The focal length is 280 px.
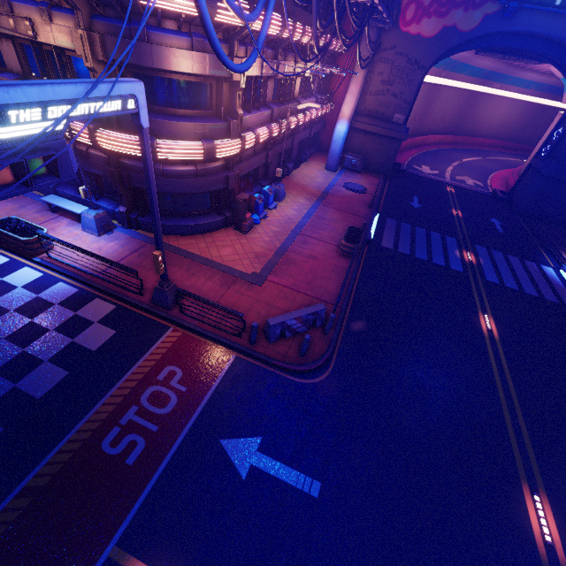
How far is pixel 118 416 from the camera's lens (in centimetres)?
794

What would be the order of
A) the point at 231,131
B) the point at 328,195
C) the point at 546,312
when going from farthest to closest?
the point at 328,195, the point at 546,312, the point at 231,131

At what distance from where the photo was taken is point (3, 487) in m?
6.45

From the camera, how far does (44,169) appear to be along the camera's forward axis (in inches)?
214

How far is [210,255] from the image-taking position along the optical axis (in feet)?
45.8

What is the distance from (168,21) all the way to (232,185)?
6465 millimetres

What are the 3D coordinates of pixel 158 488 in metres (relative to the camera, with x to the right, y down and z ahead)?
(-3.02, 5.00, 6.88)

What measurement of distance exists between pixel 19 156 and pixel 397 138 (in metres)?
28.8

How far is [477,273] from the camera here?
17047 mm

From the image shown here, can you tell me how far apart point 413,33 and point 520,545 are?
30864 millimetres

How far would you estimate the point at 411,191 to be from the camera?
2672 centimetres

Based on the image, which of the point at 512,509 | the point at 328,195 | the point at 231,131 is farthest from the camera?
the point at 328,195

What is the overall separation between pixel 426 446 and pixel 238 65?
11.8 m

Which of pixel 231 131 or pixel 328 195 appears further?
pixel 328 195

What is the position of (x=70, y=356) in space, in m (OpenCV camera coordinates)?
(-6.81, 2.36, 9.05)

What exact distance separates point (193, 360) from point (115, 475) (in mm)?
3572

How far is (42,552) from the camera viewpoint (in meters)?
5.79

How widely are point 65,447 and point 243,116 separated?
14.8 metres

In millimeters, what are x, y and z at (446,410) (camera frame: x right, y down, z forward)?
(5599, 4385, 9711)

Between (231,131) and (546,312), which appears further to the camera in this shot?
(546,312)

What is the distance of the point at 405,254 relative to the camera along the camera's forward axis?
1747cm

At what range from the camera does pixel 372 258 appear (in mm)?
16469

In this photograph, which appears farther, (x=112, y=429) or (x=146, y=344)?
(x=146, y=344)
